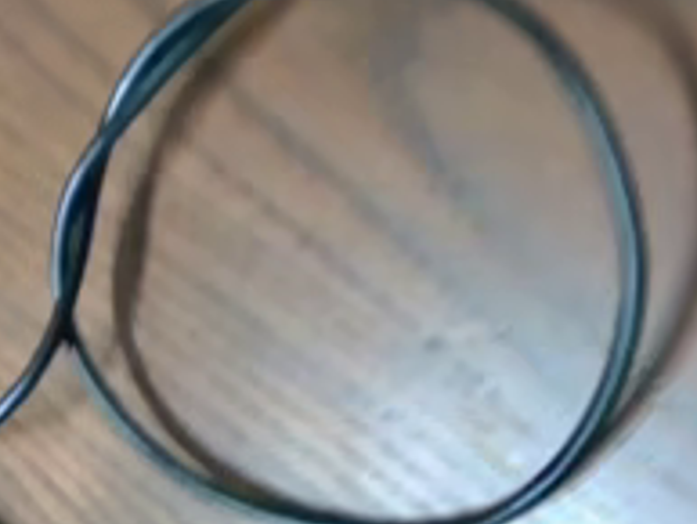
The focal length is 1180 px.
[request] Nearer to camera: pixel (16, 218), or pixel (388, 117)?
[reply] Pixel (388, 117)
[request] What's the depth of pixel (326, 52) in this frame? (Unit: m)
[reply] About 0.260 m
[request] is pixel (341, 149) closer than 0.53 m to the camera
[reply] Yes
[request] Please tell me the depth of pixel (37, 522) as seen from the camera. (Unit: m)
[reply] About 0.292 m
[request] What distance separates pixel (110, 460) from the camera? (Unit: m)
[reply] About 0.283 m
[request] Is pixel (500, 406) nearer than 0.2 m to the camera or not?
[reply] No
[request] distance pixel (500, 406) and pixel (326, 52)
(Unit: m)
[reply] About 0.085 m
